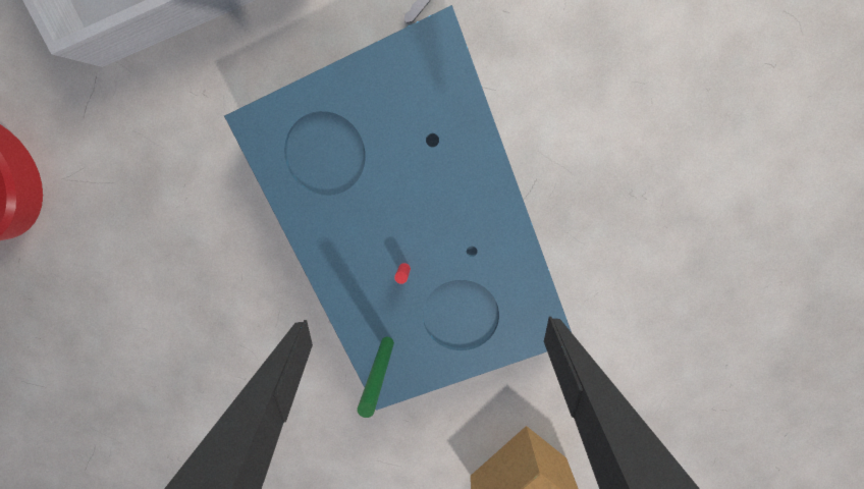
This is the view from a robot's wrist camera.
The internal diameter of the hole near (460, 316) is 49 millimetres.
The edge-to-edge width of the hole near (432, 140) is 8 millimetres.
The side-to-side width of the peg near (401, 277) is 7 millimetres.
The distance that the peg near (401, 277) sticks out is 17 millimetres.
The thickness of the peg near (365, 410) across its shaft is 9 millimetres.
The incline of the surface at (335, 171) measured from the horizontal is 0 deg.
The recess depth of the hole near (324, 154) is 3 millimetres.
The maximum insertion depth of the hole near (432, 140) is 8 millimetres.
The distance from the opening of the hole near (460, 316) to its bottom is 3 millimetres.
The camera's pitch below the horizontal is 76 deg.
